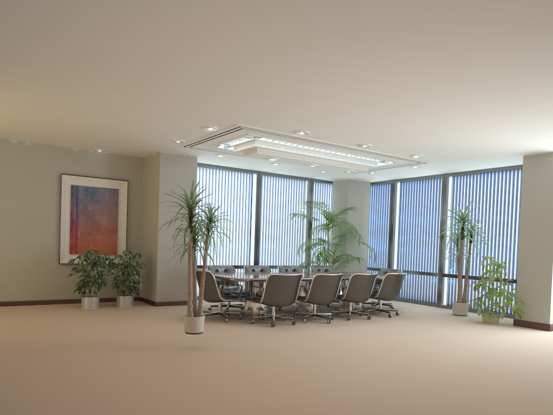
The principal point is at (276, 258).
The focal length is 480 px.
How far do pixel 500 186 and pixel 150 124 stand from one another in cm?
706

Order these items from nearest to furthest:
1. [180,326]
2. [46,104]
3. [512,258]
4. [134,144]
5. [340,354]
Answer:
[340,354] → [46,104] → [180,326] → [134,144] → [512,258]

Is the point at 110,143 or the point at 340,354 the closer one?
the point at 340,354

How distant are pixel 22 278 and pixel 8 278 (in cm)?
23

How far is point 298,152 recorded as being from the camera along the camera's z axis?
8.49 meters

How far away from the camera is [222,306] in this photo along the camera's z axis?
909 cm

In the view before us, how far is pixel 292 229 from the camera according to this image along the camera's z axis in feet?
40.1

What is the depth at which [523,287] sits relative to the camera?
8473 mm

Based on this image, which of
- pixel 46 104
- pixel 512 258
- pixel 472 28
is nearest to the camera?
pixel 472 28

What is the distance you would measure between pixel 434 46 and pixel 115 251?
24.9ft

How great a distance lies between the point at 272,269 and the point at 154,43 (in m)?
8.10

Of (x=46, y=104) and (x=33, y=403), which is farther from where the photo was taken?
(x=46, y=104)

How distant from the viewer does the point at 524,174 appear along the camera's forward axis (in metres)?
8.47

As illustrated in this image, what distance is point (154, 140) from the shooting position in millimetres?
8311

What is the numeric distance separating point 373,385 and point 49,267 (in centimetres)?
707

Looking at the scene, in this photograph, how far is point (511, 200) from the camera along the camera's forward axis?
9642 mm

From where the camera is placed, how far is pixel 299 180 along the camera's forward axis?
12.3 metres

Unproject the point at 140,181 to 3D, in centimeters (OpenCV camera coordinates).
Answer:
(-288, -162, 1006)

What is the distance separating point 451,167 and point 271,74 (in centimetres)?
626

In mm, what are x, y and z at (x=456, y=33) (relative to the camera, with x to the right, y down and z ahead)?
(1432, -1788, 3797)

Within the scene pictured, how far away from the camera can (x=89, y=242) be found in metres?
9.49

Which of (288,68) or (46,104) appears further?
(46,104)

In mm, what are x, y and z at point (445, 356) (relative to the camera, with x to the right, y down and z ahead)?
(2082, 1217, 5876)
